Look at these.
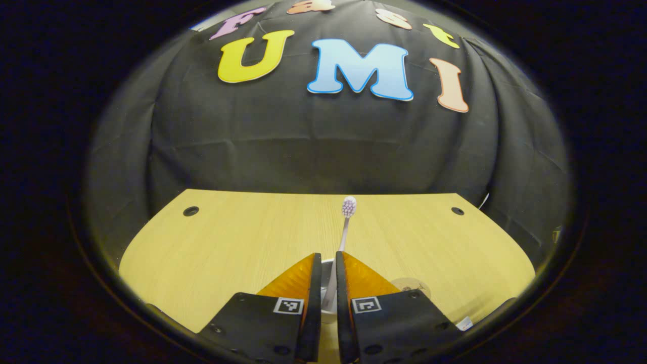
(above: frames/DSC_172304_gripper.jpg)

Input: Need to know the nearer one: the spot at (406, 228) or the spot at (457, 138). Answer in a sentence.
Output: When the spot at (406, 228) and the spot at (457, 138) are compared by distance to the camera, the closer is the spot at (406, 228).
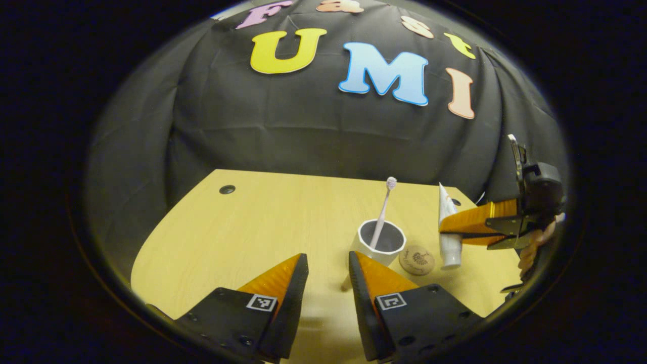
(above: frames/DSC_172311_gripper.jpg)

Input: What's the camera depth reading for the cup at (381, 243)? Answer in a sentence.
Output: Judging by eye, the cup at (381, 243) is 28.8 centimetres from the camera.
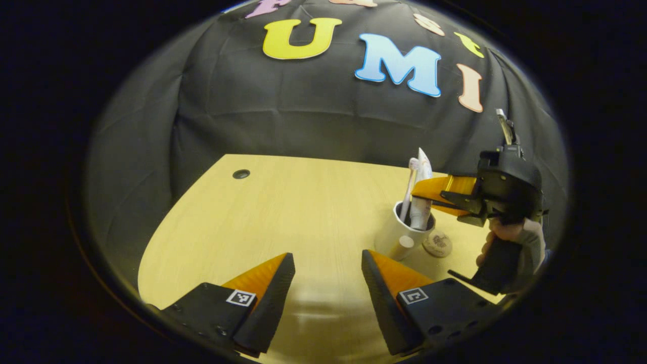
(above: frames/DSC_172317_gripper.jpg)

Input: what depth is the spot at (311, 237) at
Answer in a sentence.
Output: Judging by eye, the spot at (311, 237) is 32.8 centimetres from the camera.
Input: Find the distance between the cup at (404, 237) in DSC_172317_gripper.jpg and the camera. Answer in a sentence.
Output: The cup at (404, 237) in DSC_172317_gripper.jpg has a depth from the camera of 22.4 centimetres.
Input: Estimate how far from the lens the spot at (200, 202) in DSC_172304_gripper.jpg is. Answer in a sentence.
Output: The camera is separated from the spot at (200, 202) in DSC_172304_gripper.jpg by 46.0 centimetres.
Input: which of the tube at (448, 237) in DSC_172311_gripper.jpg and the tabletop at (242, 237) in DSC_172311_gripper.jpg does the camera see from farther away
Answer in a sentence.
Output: Between the tube at (448, 237) in DSC_172311_gripper.jpg and the tabletop at (242, 237) in DSC_172311_gripper.jpg, the more distant from the lens is the tabletop.
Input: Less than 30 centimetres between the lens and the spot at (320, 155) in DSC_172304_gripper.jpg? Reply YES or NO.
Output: NO
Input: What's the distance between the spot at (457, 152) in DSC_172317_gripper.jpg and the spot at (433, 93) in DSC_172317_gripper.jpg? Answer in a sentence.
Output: The estimated distance from the spot at (433, 93) in DSC_172317_gripper.jpg to the spot at (457, 152) in DSC_172317_gripper.jpg is 48.0 centimetres.
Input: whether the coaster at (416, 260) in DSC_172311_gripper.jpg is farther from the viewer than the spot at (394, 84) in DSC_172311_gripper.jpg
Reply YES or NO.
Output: NO
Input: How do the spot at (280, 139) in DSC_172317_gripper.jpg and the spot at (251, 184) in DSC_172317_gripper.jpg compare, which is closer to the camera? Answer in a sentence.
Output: For the spot at (280, 139) in DSC_172317_gripper.jpg versus the spot at (251, 184) in DSC_172317_gripper.jpg, closer to the camera is the spot at (251, 184) in DSC_172317_gripper.jpg.
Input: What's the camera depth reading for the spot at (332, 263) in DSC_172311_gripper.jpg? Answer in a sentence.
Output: The spot at (332, 263) in DSC_172311_gripper.jpg sits 30.3 centimetres from the camera.
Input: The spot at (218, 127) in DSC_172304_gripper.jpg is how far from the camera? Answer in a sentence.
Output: The range from the camera to the spot at (218, 127) in DSC_172304_gripper.jpg is 60.2 centimetres.
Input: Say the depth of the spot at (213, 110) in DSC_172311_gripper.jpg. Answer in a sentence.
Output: The spot at (213, 110) in DSC_172311_gripper.jpg has a depth from the camera of 65.2 centimetres.
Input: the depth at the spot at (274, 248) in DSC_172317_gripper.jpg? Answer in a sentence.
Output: Seen from the camera, the spot at (274, 248) in DSC_172317_gripper.jpg lies at a depth of 29.2 centimetres.
